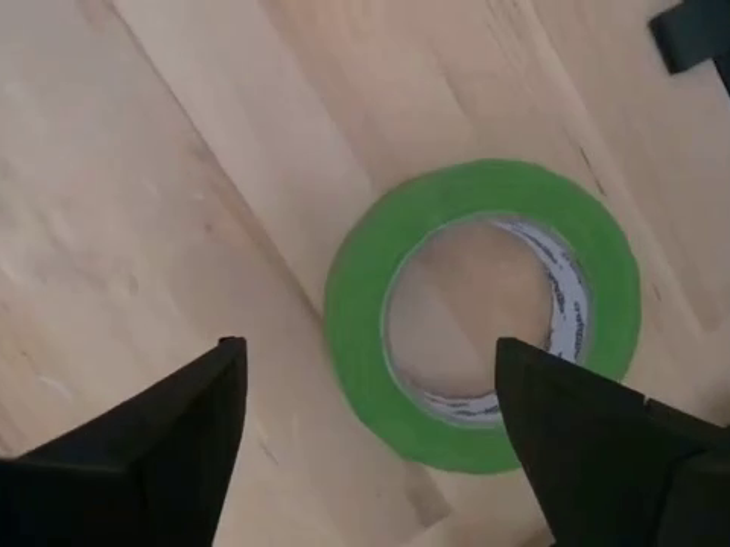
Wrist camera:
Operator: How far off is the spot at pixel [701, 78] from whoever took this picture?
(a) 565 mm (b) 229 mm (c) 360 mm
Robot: b
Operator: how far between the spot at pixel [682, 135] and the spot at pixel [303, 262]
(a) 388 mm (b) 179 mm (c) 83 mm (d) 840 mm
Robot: b
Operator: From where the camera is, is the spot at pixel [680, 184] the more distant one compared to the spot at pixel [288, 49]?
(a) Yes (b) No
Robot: a
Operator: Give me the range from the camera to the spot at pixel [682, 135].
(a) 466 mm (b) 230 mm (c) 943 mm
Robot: b
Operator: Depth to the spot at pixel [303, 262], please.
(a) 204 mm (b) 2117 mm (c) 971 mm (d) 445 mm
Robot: a
